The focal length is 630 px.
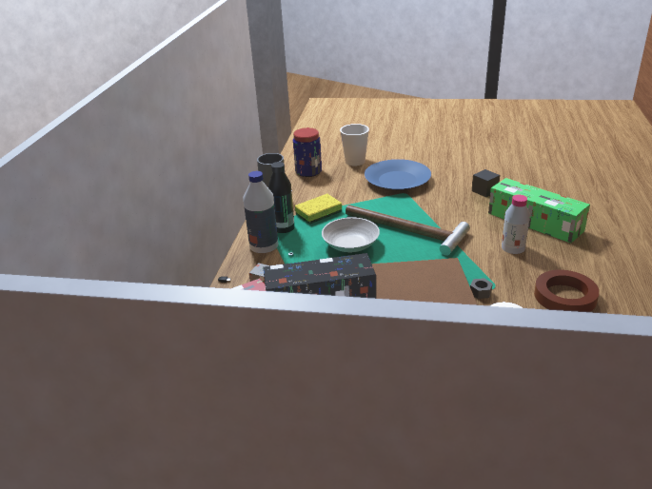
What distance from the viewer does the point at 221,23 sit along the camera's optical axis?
6.215 ft

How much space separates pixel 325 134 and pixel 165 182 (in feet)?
1.993

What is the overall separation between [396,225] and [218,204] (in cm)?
70.7

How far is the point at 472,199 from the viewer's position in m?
1.576

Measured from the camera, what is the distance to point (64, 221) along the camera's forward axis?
1130 millimetres

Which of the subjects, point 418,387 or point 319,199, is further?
point 319,199

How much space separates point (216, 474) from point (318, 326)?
0.689 feet

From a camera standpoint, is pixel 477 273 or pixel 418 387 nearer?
pixel 418 387

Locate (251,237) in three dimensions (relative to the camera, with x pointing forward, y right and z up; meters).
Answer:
(1.398, -0.166, 0.016)

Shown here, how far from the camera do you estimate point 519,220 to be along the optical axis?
1319 mm

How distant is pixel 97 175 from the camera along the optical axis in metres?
1.235

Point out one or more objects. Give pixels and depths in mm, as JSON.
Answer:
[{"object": "jar", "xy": [306, 152], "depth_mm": 1678}, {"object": "box", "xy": [543, 209], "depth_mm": 1402}, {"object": "plate", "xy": [397, 174], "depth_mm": 1703}, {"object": "block", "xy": [484, 182], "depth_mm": 1563}]

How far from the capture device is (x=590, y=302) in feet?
3.865

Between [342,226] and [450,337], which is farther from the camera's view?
[342,226]

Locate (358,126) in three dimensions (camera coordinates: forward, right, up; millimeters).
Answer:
(1772, 91, 336)

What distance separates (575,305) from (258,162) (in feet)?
2.658

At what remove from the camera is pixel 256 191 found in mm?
1342

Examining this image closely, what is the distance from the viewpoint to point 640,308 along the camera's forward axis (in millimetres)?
1193
